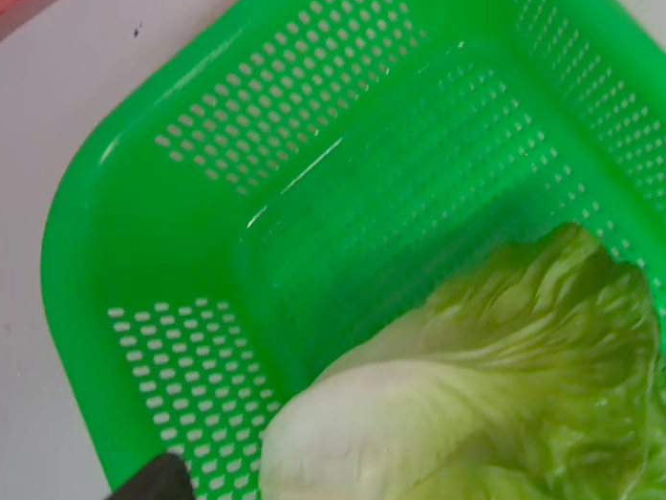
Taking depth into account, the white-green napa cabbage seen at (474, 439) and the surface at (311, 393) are 74 millimetres apart.
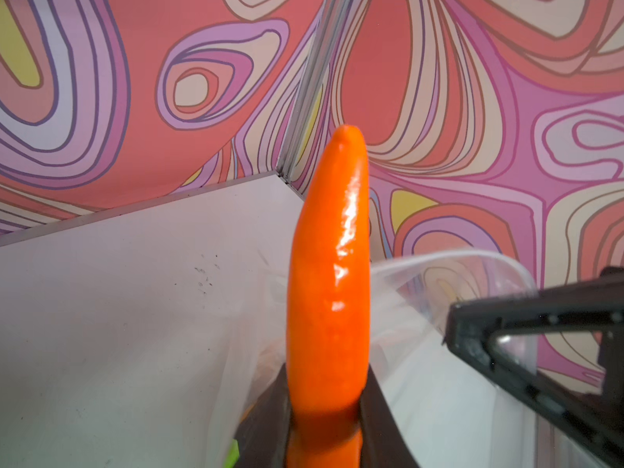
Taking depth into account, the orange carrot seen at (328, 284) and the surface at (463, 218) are 501 millimetres apart.
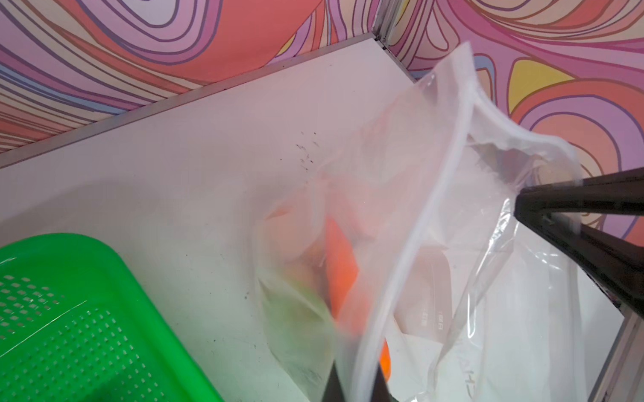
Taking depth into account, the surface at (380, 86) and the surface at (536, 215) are 484 millimetres apart.
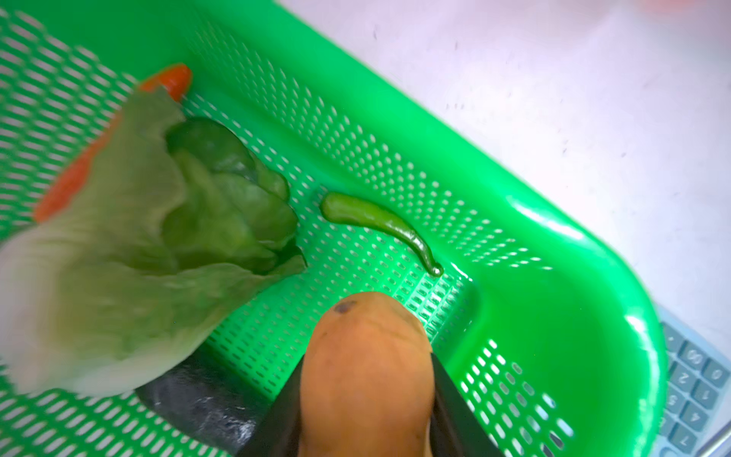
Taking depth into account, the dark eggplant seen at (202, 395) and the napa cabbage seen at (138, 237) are 130 millimetres apart.
